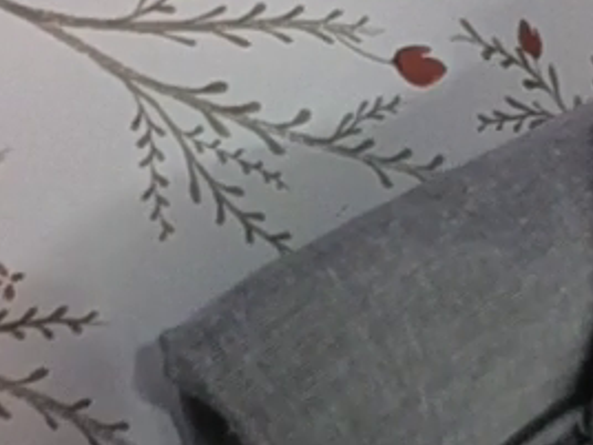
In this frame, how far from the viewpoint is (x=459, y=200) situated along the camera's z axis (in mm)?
95

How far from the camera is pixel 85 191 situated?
0.319 ft

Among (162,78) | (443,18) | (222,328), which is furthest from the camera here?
(443,18)

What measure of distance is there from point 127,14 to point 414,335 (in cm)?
6.0

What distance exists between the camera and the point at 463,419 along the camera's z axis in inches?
3.52

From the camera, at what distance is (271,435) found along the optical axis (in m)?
0.082

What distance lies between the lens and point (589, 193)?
99mm

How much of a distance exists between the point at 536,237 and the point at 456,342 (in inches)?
0.70

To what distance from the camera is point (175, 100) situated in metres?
0.105

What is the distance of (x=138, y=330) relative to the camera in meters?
0.096

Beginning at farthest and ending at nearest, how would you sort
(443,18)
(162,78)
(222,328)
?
(443,18), (162,78), (222,328)

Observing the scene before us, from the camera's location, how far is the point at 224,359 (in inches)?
3.22

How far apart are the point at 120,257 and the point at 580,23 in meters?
0.103

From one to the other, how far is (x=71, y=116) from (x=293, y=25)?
0.123 ft

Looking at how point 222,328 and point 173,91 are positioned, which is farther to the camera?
point 173,91

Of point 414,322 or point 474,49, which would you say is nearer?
point 414,322

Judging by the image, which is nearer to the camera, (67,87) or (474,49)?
(67,87)

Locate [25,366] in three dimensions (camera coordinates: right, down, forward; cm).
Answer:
(-3.4, 1.7, 8.9)

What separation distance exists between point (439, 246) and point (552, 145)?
27mm

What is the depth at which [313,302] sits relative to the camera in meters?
0.085

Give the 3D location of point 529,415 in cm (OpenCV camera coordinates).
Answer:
(3.0, 2.5, 9.3)

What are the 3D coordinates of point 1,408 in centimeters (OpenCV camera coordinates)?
(-3.7, 2.2, 8.7)
